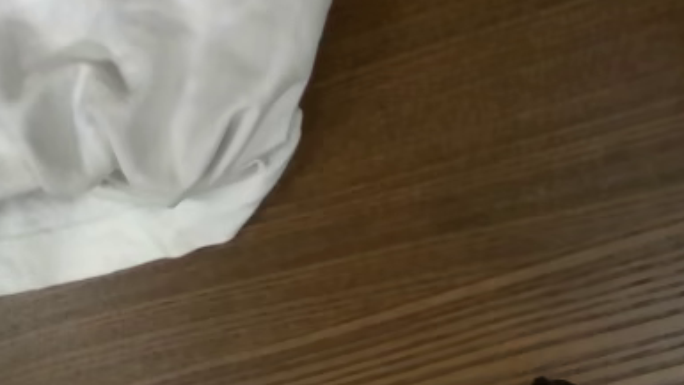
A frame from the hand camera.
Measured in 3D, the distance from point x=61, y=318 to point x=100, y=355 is 2.3 cm.
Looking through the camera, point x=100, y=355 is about 23.3 cm away.
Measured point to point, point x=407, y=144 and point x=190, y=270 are 10.0 cm apart.
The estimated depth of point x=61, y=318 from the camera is 23.2 cm.
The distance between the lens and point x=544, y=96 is 22.5 cm.
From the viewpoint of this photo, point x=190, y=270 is 23.0 cm away.
